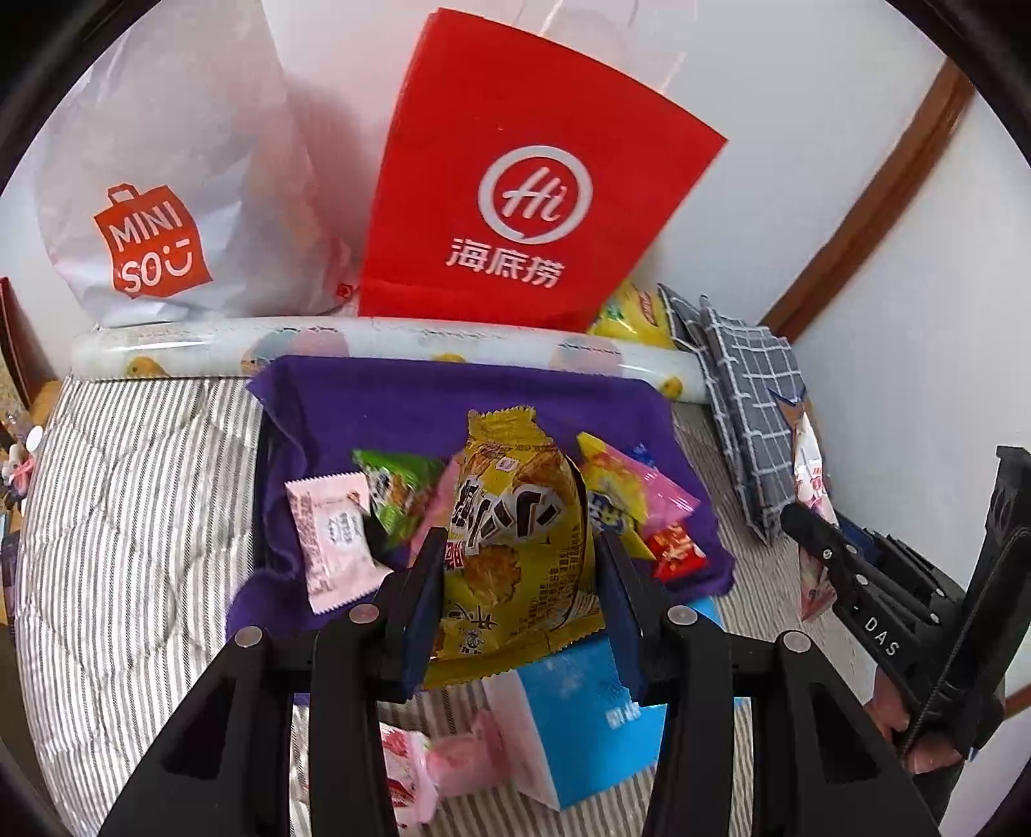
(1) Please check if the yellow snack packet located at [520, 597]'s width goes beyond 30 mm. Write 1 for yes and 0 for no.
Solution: 1
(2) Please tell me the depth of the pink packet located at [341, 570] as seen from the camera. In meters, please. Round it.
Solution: 0.20 m
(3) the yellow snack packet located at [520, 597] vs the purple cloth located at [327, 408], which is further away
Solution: the purple cloth
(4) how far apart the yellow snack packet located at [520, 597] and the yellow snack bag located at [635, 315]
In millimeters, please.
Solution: 408 mm
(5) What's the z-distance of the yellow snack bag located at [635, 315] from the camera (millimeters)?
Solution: 436 mm
